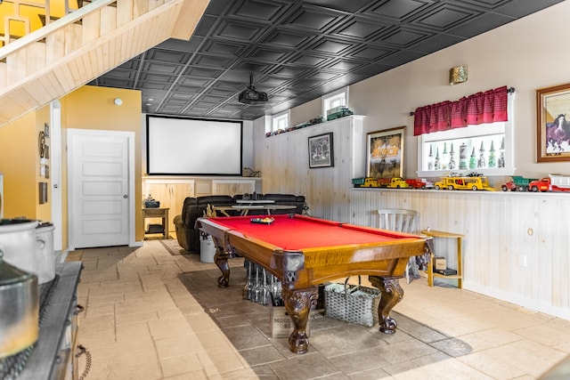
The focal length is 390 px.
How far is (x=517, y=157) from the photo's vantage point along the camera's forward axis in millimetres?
4043

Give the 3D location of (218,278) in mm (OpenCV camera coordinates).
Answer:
(-789, 1048, 4625)

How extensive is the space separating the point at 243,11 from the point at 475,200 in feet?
10.4

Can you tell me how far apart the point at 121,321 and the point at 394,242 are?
235 centimetres

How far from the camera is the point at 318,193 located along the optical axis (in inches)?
293

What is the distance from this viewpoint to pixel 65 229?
623cm

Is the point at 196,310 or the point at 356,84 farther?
the point at 356,84

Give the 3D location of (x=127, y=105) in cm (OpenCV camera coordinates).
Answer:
(-279, -150, 691)

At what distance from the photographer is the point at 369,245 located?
2.65 m

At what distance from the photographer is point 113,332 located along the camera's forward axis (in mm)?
3061

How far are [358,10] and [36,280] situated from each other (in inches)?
151

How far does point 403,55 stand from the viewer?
514 centimetres

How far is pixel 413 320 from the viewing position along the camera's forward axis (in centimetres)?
330

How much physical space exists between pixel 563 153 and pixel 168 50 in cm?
452

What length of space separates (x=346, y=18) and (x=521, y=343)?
3314 mm

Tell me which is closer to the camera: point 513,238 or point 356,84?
point 513,238

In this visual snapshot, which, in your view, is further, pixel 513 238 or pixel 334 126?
pixel 334 126

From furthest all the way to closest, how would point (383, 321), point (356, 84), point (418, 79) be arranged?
point (356, 84)
point (418, 79)
point (383, 321)

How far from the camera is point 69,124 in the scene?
6.47 meters

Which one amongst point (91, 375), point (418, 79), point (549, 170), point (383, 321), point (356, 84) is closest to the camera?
point (91, 375)

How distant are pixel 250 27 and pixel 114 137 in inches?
149

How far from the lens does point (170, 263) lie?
18.4ft

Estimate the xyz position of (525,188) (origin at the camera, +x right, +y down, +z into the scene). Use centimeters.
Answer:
(232, -2, 376)
